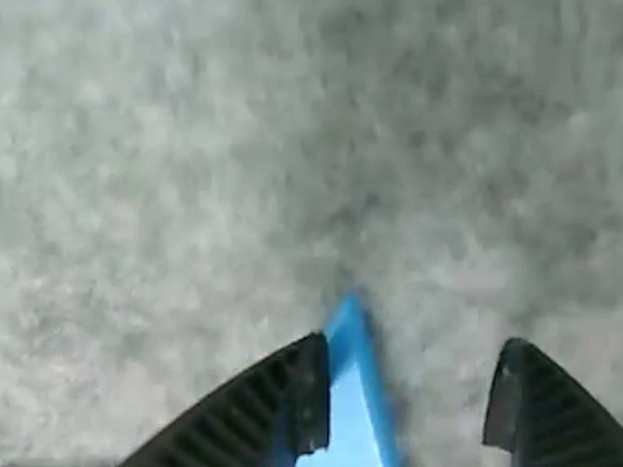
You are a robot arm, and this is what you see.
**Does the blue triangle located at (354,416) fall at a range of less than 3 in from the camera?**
no

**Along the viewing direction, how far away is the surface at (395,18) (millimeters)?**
113

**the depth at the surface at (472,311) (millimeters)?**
126

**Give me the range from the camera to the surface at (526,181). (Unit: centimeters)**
11.7

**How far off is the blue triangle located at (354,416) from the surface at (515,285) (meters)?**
0.035

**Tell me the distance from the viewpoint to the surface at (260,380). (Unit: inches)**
4.4

